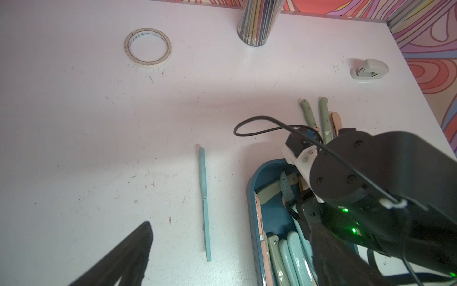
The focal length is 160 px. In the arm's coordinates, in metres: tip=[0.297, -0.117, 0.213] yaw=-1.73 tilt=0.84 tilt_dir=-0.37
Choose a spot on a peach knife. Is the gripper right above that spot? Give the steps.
Peach knife: at (336, 121)
Where the gripper would land: (204, 213)
Offset right in the picture: about 0.307 m
Offset up in the picture: about 0.184 m
Picture right, in the arm's axes = (cos(yaw), sin(yaw)) = (cos(-1.73), sin(-1.73)) = (-0.159, -0.987)
Picture up, in the arm's axes = (-sin(yaw), cos(yaw)) = (0.987, -0.159)
Move = offset right * picture right + offset up * picture up = 0.307 * (-0.159, -0.987) + 0.184 * (0.987, -0.159) = (0.133, -0.332) m
New position = tip + move = (0.297, -0.117) + (0.133, -0.332) = (0.430, -0.449) m
Distance to move = sqrt(0.133^2 + (-0.332)^2) = 0.358 m
Lined up (within 0.02 m)? 0.358 >= 0.02, so no
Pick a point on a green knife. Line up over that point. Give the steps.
Green knife: at (307, 113)
Where the gripper would land: (204, 213)
Offset right in the picture: about 0.231 m
Offset up in the picture: about 0.198 m
Picture right, in the arm's axes = (cos(yaw), sin(yaw)) = (cos(-1.73), sin(-1.73)) = (-0.159, -0.987)
Picture up, in the arm's axes = (-sin(yaw), cos(yaw)) = (0.987, -0.159)
Move = offset right * picture right + offset up * picture up = 0.231 * (-0.159, -0.987) + 0.198 * (0.987, -0.159) = (0.159, -0.259) m
New position = tip + move = (0.297, -0.117) + (0.159, -0.259) = (0.456, -0.376) m
Distance to move = sqrt(0.159^2 + (-0.259)^2) = 0.304 m
Already lined up (within 0.02 m)? 0.304 >= 0.02, so no
